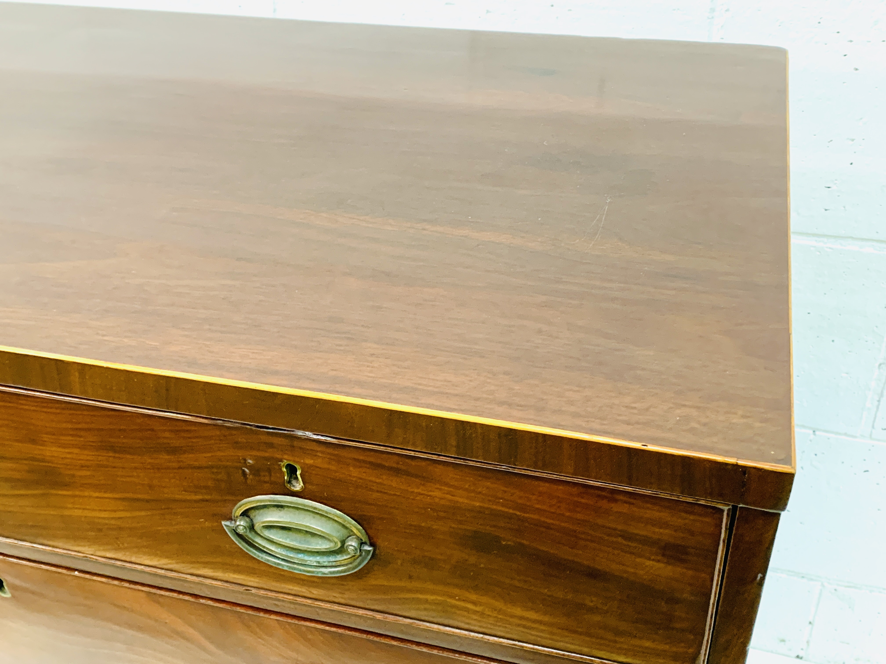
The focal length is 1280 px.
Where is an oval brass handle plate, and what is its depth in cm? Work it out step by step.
Location: (299, 535)
Edge pixels: (222, 522), (370, 554)
Size in pixels = sqrt((370 - 222)**2 + (554 - 522)**2) = 151 px
True size ~ 9.2 cm
Depth = focal length * true size / size in pixels = 1280 * 9.2 / 151 = 78.0 cm
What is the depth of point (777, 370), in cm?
69.5
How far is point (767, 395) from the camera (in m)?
0.678
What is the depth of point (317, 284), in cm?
76.9
